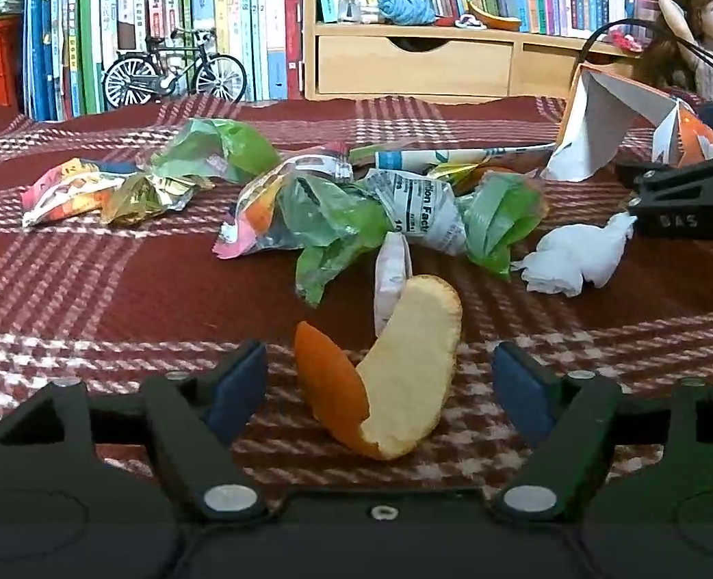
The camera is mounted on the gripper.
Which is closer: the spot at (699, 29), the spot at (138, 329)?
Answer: The spot at (138, 329)
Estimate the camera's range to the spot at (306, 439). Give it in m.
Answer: 0.157 m
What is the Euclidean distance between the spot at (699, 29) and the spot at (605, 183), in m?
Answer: 0.335 m
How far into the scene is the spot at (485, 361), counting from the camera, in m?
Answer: 0.188 m
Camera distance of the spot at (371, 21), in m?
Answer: 0.553 m
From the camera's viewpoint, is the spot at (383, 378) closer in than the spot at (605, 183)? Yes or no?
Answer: Yes
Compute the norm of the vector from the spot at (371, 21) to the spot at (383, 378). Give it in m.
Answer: 0.538 m
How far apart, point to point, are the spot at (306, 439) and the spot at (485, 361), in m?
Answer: 0.074 m
